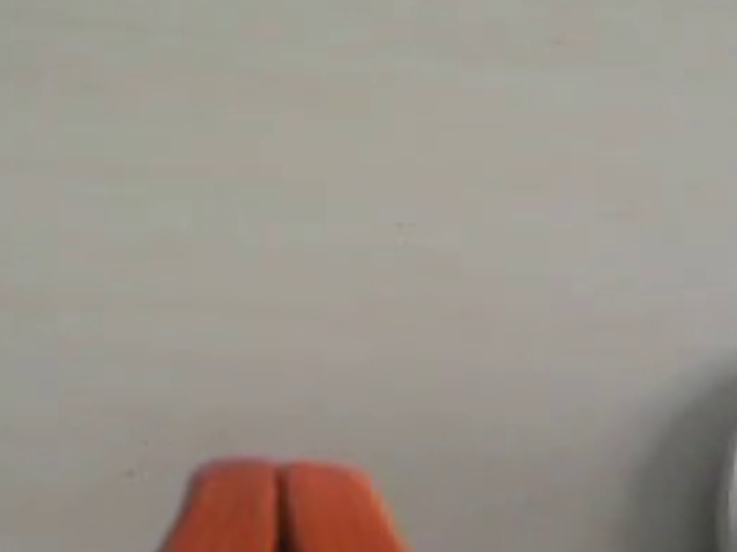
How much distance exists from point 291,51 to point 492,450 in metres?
0.225

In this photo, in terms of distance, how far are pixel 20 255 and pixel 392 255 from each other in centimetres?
11.9

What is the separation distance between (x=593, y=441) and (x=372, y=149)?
15.3 centimetres

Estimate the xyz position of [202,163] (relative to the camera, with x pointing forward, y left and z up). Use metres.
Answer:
(0.478, 0.058, 0.040)

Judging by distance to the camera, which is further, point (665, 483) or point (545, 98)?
point (545, 98)

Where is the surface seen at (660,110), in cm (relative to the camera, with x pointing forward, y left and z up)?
(54.9, -11.5, 6.6)

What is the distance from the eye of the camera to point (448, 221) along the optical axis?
46.9 centimetres

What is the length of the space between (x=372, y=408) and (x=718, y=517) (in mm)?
96

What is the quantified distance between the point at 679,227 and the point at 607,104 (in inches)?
3.25

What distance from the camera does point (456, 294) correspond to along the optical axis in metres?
0.438

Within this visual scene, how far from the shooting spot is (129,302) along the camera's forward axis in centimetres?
41.3

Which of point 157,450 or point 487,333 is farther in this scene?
point 487,333

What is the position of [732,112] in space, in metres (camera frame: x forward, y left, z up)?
(0.554, -0.144, 0.065)

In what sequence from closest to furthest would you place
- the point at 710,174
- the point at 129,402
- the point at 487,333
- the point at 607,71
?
the point at 129,402
the point at 487,333
the point at 710,174
the point at 607,71

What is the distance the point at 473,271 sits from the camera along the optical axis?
0.448 m

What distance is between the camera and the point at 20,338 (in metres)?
0.395

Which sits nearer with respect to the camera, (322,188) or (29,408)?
(29,408)

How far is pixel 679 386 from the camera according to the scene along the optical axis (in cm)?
41.7

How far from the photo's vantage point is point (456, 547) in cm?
35.5

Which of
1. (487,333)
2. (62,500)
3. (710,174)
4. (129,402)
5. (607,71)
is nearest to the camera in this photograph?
(62,500)

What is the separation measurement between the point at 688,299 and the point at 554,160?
84 millimetres

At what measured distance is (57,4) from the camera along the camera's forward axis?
21.93 inches

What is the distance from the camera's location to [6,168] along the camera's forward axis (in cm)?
45.9
